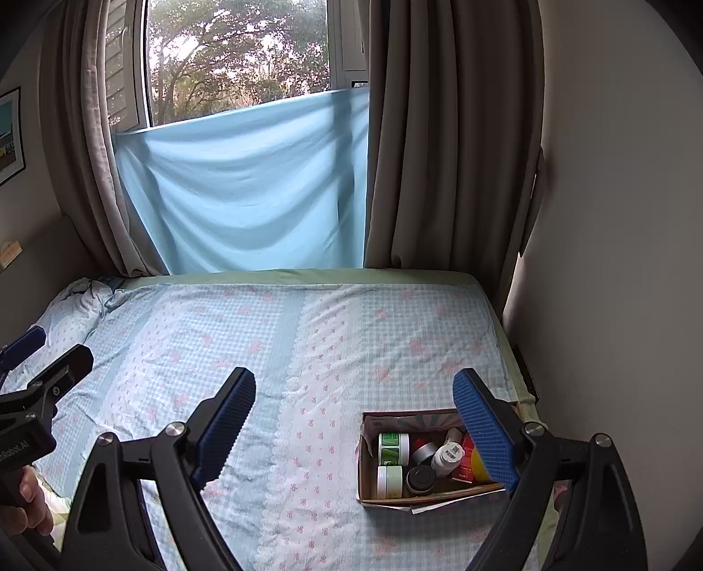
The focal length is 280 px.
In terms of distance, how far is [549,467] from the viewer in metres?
0.050

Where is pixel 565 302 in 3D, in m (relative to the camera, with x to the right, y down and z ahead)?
(0.607, 0.041, 0.605)

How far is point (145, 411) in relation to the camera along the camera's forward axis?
53.2cm

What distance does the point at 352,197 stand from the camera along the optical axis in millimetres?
1066

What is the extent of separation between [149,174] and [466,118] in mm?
1328

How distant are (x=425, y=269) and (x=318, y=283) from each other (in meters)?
0.402

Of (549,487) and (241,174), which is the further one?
(241,174)

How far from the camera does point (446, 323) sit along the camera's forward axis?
751 millimetres

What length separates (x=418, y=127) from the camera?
68.6 cm

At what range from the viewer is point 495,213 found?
823 mm

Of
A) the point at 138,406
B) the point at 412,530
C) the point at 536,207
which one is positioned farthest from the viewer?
the point at 536,207

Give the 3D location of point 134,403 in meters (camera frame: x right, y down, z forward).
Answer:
(-0.623, 0.326, 0.546)

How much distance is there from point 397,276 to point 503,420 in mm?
878

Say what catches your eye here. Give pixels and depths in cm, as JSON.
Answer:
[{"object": "pale blue hanging cloth", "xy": [244, 184], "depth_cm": 103.2}, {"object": "open cardboard box", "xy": [441, 458], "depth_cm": 38.7}]

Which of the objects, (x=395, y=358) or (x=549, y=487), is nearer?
(x=549, y=487)

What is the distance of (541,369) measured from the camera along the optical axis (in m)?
0.700

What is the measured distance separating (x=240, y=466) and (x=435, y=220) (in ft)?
3.014

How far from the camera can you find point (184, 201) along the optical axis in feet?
3.505
